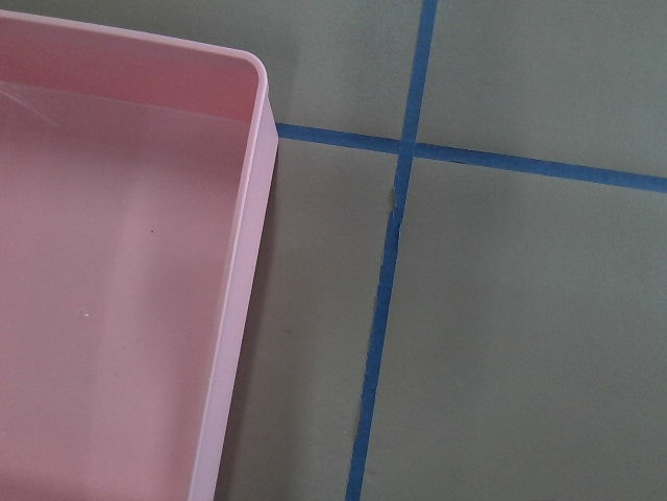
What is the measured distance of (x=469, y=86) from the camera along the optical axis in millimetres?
337

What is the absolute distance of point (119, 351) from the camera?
0.34 metres

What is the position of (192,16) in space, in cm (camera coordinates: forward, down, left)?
(34.4, -16.6, 10.2)

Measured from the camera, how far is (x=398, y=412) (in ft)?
1.10

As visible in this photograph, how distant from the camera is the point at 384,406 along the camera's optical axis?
33.6 centimetres

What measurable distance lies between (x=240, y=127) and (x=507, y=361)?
0.811ft

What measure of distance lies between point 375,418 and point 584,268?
6.99 inches

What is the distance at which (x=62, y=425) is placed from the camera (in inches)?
13.46

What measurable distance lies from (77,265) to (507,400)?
1.039 feet

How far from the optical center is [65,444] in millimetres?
342

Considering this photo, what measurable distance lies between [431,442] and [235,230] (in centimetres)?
20.9

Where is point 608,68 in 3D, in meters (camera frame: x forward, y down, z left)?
(0.334, -0.125, -0.190)

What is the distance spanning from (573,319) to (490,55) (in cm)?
19.2

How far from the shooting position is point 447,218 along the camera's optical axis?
33.6 cm

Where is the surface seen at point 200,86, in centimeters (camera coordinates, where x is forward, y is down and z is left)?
(29.0, -9.8, 8.1)

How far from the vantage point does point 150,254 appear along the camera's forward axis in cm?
34.2

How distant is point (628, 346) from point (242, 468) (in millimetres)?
281

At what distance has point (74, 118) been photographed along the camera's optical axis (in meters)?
0.34
